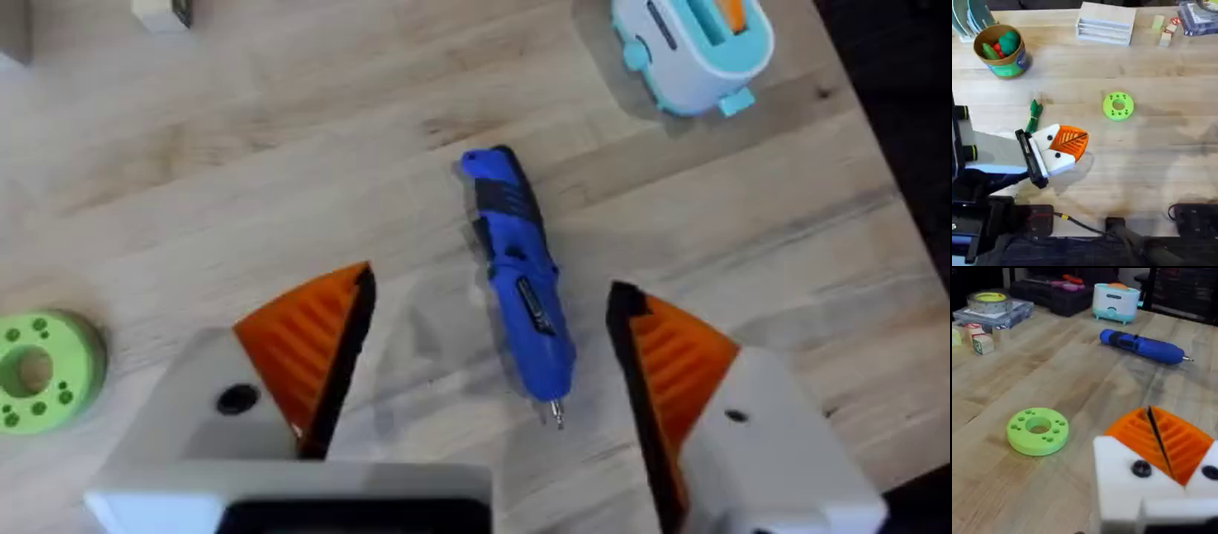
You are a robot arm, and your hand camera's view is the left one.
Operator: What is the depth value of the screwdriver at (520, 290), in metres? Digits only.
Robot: 0.404
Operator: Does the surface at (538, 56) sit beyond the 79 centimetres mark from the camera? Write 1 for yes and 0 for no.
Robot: 0
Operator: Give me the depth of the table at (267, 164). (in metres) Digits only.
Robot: 0.444
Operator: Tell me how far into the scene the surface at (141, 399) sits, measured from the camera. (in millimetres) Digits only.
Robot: 414
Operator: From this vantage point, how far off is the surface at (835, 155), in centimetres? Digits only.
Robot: 48.3
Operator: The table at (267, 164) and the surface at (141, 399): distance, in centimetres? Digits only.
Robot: 20.6
